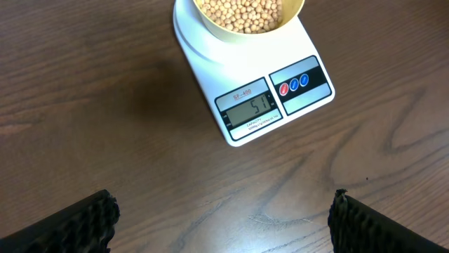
Per the wrist feed, pointing the jaws at the bowl at pixel 220,31 needs a move up.
From the end effector fingertips to the white scale at pixel 264,80 it is 205 millimeters.
Measured left/right from the fingertips, the bowl at pixel 220,31 sits 6 millimeters left.
In the gripper's forward direction, the gap from the tips to the bowl at pixel 220,31 measures 175 millimeters.
